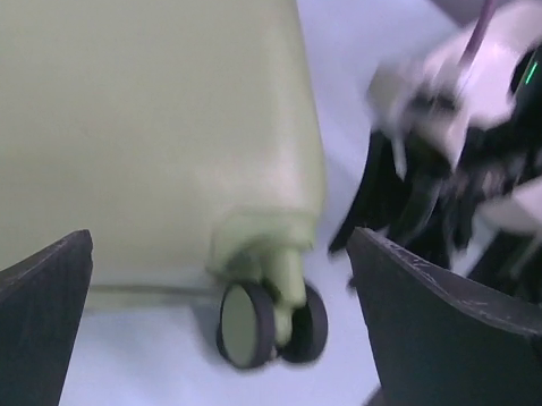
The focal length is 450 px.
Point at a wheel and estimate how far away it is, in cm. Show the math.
Position in the image: (247, 324)
Endpoints: (246, 281), (246, 369)
Size in the image = 369 - 281 = 88 px
True size ≈ 5.2 cm
Distance from the camera = focal length × true size / size in the image = 450 × 5.2 / 88 = 26.6 cm
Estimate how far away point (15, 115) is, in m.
0.241
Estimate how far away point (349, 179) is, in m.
0.543
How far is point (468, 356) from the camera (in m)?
0.078
